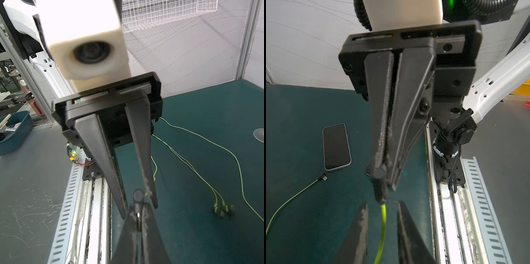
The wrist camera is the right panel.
- For my lab report, what is the width of the phone at (336, 147)? Tell me briefly.
- Something like 7.4 centimetres.
- What's the distance from my viewpoint to the mat at (276, 110)? Tell me briefly.
- Looks like 54.9 centimetres.
- Now find how far the mat at (276, 110) is from the phone at (336, 147). Tell me briefly.
- I'd say 30.5 centimetres.
